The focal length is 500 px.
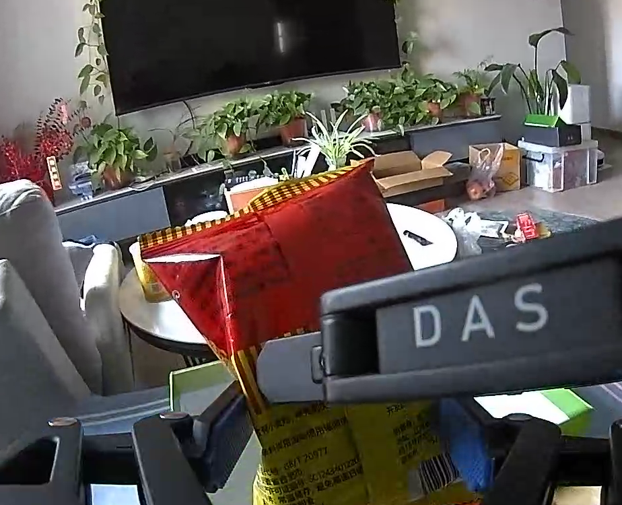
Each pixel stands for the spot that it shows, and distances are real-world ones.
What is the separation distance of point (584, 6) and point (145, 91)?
3.371 meters

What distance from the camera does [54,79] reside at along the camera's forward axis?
214.3 centimetres

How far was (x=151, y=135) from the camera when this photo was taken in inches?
95.06

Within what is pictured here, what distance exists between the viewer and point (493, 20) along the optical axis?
288.4 centimetres

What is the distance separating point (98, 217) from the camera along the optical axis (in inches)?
87.22

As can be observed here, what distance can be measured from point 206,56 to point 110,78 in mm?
497

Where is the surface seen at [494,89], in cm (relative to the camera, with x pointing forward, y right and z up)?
(288.4, 112.5, 102.4)

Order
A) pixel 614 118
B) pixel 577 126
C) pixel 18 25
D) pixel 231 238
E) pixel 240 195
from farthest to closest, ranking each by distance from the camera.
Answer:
1. pixel 614 118
2. pixel 577 126
3. pixel 18 25
4. pixel 240 195
5. pixel 231 238

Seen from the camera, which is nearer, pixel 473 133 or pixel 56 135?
pixel 56 135

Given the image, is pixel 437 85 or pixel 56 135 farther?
pixel 437 85

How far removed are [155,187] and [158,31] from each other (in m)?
0.783

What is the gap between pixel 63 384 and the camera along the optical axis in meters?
0.563

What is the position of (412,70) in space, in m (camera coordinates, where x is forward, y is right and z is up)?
(2.803, 0.588, 1.079)

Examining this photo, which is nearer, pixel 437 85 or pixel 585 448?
pixel 585 448

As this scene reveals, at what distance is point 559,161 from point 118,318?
8.086 feet

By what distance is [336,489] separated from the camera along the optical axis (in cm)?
12.6

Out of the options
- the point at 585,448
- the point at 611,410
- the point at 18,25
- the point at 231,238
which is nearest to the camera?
the point at 585,448

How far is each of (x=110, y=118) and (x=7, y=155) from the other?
1.797ft

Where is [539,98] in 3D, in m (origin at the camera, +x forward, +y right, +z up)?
(2.874, 1.436, 0.996)

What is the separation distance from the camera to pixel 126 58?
2.240 meters

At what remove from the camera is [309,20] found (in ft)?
8.163

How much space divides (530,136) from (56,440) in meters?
2.982

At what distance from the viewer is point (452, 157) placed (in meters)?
2.755
